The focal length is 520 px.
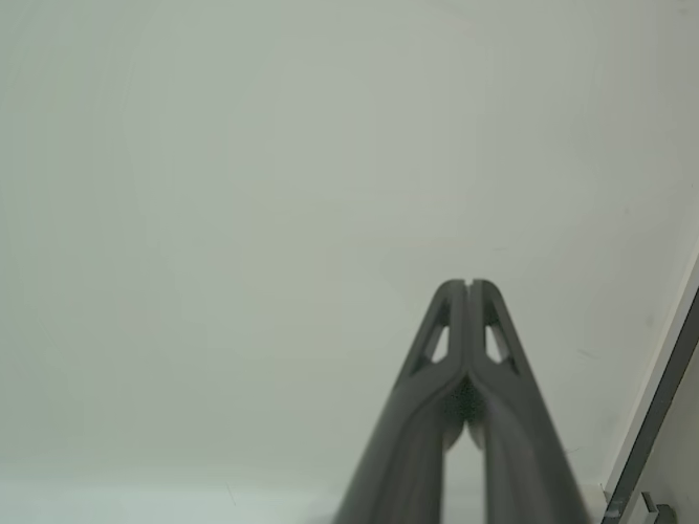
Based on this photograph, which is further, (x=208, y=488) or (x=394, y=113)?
(x=208, y=488)

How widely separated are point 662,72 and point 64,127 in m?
0.754

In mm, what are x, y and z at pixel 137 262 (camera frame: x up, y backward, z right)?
(-1, -837, -299)

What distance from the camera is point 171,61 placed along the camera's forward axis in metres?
0.670

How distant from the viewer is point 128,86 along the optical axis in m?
0.693

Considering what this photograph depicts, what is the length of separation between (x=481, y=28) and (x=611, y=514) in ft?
3.215

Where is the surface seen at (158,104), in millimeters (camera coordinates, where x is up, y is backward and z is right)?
(194, -701, -228)

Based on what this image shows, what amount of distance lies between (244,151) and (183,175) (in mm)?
92

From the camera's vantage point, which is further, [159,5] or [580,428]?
[580,428]

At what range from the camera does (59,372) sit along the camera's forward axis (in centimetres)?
97.7

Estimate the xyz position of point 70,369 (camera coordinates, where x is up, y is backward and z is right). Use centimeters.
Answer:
(-17.8, -97.2, -45.1)

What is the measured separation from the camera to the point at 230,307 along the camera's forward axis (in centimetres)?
86.4

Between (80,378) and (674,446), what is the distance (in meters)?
1.050

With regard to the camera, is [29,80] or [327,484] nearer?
[29,80]

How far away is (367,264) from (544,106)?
341 millimetres

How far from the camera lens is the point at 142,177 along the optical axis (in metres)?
0.760

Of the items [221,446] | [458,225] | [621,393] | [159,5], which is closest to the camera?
[159,5]

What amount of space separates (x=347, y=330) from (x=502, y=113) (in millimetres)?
425

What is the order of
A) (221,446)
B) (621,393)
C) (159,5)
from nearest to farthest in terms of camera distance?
(159,5) → (621,393) → (221,446)

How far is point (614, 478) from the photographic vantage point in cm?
97.3

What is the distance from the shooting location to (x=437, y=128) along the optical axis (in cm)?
66.2

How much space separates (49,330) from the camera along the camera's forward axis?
0.928m

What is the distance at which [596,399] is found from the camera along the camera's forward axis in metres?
0.881
